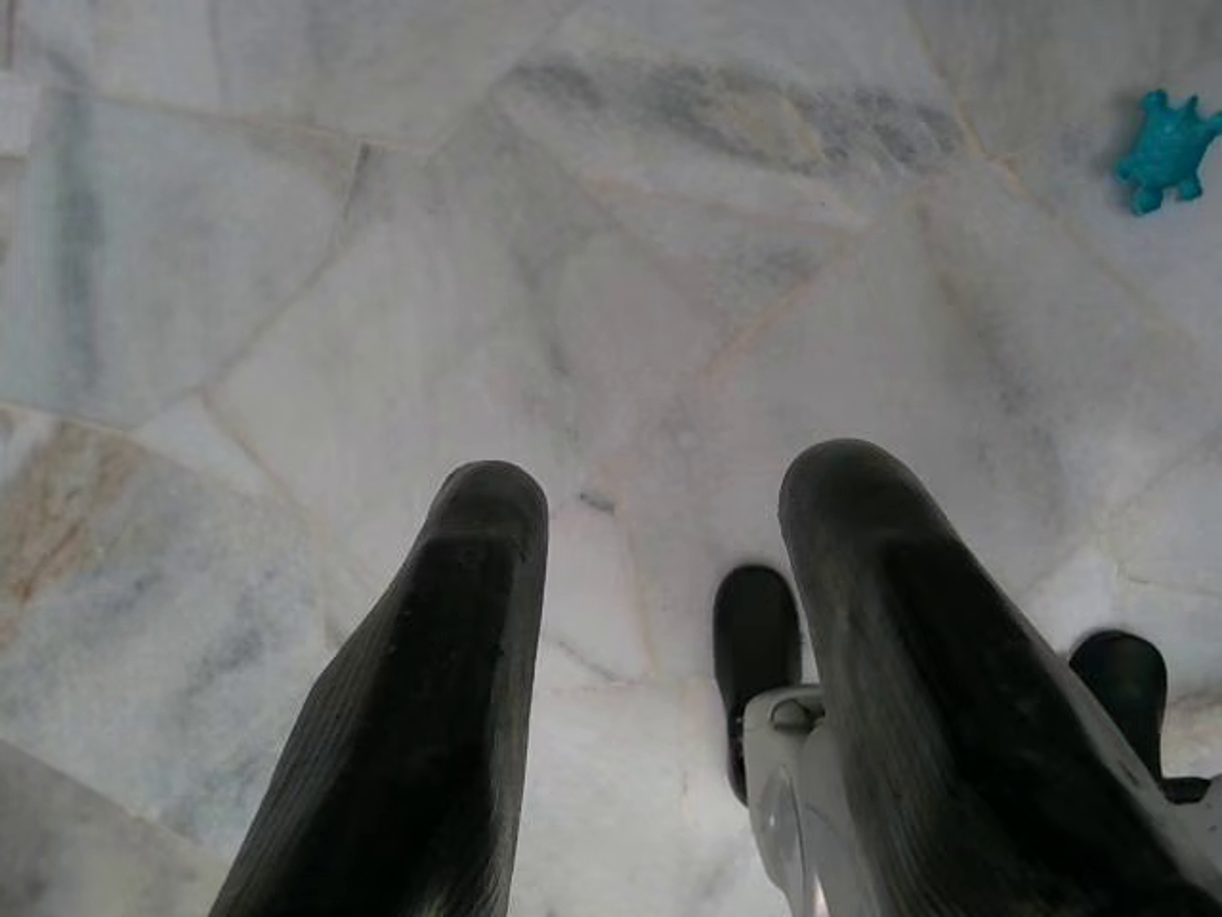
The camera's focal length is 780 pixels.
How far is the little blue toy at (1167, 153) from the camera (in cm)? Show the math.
Actual size ≈ 7.9 cm
Opposite edges: (1150, 211), (1182, 107)
Apparent size = √((1182 − 1150)² + (211 − 107)²) = 109 px
Depth = focal length × actual size ÷ apparent size = 780 × 7.9 ÷ 109 = 56.5 cm
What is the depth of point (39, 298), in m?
0.721
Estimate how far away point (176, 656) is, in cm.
69.0
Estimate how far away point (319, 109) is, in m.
0.689
